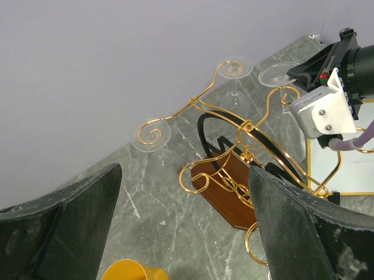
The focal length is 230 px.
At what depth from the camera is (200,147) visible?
664mm

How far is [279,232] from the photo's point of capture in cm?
9.9

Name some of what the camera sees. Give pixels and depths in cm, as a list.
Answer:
- white housing (324, 113): 22.5 cm

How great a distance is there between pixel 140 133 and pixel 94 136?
0.28m

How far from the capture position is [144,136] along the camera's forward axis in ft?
1.30

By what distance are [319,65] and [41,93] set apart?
1.640 feet

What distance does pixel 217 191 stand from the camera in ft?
1.88

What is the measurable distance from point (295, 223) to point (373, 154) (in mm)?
559

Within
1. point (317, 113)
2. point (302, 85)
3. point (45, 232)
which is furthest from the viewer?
point (302, 85)

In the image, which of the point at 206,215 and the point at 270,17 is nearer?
the point at 206,215

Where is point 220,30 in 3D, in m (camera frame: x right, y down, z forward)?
(0.091, -0.295, 0.604)

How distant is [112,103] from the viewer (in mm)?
576

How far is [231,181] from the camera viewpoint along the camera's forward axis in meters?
0.56

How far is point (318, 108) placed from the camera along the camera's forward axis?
0.735 feet

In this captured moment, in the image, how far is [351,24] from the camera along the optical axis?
28.70 inches

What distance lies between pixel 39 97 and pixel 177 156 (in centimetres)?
36.5

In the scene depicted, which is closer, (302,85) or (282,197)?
(282,197)

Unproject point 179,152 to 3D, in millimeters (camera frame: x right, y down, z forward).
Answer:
(-21, 32, 666)
